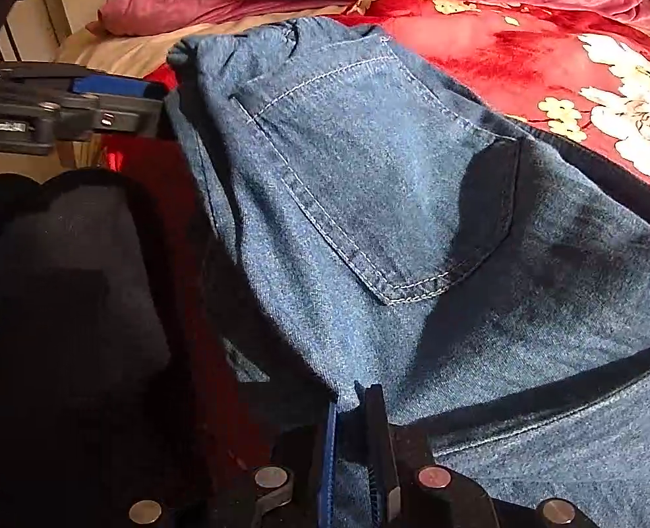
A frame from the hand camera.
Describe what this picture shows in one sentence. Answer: Black gripper jaws hold a blue denim garment with a stitched patch pocket above a bed covered with a red floral blanket.
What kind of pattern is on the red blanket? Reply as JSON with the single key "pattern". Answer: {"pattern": "floral"}
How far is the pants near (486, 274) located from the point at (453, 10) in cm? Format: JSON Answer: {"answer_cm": 40.2}
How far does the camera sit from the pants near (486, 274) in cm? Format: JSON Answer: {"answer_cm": 12.9}
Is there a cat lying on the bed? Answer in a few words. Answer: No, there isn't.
